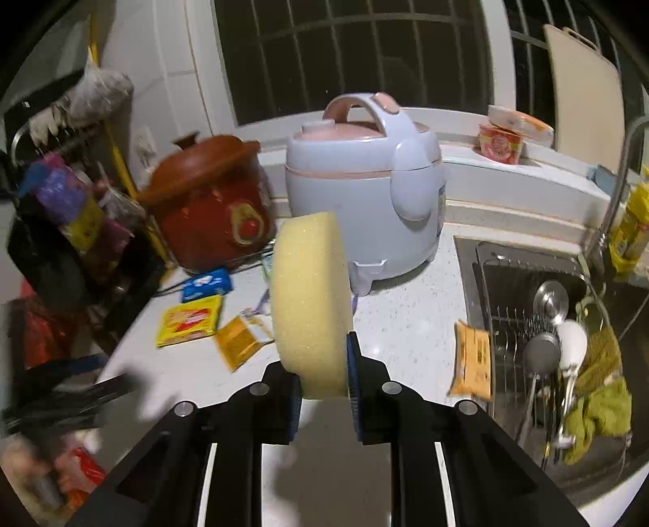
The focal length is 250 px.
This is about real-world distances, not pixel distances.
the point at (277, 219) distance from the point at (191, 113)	37.6 centimetres.
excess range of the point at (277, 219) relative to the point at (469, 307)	24.3 centimetres.
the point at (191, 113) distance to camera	45.3 centimetres.
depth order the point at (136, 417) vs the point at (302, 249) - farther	The point at (136, 417).
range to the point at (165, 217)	31.8 centimetres.
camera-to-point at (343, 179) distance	22.7 centimetres.
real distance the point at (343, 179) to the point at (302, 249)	16.1 centimetres.
